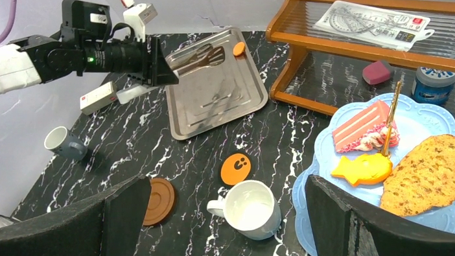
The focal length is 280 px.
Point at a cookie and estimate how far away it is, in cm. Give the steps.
Position in the image: (433, 174)
Edges: (410, 150), (445, 206)
Apparent size = √((445 - 410)² + (206 - 150)²) = 66 px
Real size ≈ 6.2 cm
Depth = focal length × real size / apparent size = 280 × 6.2 / 66 = 26.3 cm
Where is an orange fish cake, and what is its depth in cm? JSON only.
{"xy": [361, 169], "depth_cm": 31.0}
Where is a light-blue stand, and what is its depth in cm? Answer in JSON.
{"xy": [419, 128], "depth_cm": 31.3}
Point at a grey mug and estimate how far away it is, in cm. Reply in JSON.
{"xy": [63, 143], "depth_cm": 70.5}
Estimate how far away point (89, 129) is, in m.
0.834
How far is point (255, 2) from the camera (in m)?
0.773
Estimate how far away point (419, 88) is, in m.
0.517
